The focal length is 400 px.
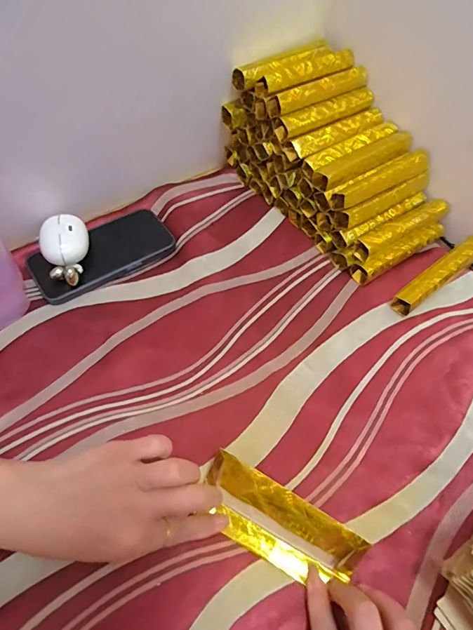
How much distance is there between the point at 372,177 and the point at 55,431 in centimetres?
39.0

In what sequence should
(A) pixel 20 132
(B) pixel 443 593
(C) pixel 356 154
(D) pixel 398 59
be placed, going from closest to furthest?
1. (B) pixel 443 593
2. (A) pixel 20 132
3. (C) pixel 356 154
4. (D) pixel 398 59

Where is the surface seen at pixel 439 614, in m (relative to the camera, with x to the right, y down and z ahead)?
(0.135, 0.199, 0.266)

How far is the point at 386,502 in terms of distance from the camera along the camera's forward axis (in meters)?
0.32

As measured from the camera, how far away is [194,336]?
0.39 m

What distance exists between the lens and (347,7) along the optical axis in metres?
0.45

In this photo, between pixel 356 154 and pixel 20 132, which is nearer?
pixel 20 132

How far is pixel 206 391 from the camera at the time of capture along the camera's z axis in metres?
0.36

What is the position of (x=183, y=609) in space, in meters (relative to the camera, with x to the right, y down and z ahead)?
(-0.036, 0.198, 0.270)

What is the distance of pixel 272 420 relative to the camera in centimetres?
34.8

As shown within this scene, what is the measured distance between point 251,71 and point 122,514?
1.424 feet

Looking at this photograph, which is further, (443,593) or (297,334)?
(297,334)

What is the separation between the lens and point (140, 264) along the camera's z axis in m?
0.43

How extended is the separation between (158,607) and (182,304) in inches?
9.94

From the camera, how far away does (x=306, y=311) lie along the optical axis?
0.42 metres

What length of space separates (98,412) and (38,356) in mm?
80

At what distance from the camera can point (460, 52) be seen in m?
0.47

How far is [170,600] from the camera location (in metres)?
0.27

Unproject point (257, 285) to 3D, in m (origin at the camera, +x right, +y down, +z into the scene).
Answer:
(0.022, -0.031, 0.431)

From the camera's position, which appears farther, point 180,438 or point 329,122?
point 329,122

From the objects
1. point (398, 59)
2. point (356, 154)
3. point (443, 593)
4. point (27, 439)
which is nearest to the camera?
point (443, 593)

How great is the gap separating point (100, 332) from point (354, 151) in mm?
331

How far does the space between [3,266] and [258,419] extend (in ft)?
0.88
